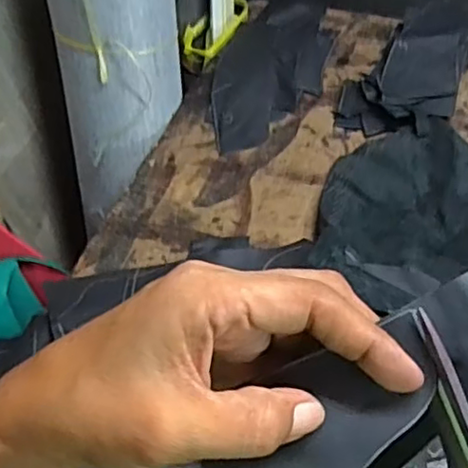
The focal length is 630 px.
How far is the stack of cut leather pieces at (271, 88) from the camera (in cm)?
66.2
